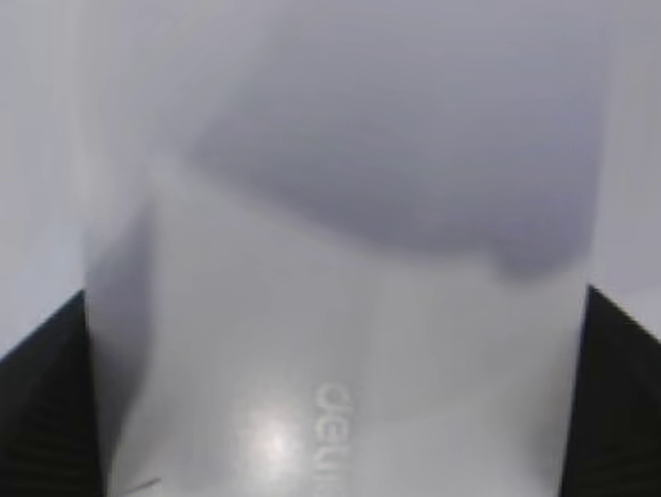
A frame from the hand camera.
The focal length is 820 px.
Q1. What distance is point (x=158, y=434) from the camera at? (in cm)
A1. It's 10.8 cm away.

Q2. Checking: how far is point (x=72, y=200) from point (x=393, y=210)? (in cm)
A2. 9.4 cm or so.

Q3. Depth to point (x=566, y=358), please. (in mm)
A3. Somewhere near 105 mm.

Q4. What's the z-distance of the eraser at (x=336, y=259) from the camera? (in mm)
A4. I'd say 97 mm.

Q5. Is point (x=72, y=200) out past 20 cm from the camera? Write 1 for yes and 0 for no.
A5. 0

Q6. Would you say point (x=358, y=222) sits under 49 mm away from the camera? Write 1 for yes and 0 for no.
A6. 0

